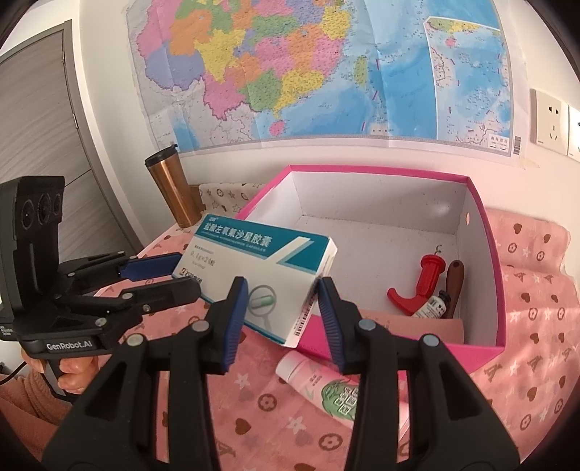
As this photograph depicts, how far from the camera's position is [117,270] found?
0.488ft

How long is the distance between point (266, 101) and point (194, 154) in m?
0.291

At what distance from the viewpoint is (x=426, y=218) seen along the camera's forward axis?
29.4cm

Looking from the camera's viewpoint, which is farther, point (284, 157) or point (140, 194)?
point (140, 194)

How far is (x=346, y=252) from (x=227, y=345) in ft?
0.911

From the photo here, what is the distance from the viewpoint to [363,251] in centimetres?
31.4

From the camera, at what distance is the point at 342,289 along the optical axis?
272mm

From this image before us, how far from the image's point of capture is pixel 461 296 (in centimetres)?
19.6

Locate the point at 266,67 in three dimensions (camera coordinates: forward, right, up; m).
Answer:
(0.314, -0.026, 0.276)

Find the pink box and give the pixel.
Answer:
[485, 254]

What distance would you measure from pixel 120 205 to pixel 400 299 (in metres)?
1.521

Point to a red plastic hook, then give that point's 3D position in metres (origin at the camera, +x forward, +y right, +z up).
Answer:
[420, 286], at (0.219, 0.165, -0.071)

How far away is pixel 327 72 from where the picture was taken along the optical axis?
27.3 centimetres

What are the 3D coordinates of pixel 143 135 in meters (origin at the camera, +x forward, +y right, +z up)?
(0.671, -0.517, 0.345)

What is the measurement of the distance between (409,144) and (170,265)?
34.1 cm

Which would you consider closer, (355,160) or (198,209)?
(355,160)

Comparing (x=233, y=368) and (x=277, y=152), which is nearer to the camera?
(x=233, y=368)

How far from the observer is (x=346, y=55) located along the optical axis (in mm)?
241

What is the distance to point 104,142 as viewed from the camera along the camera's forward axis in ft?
3.110
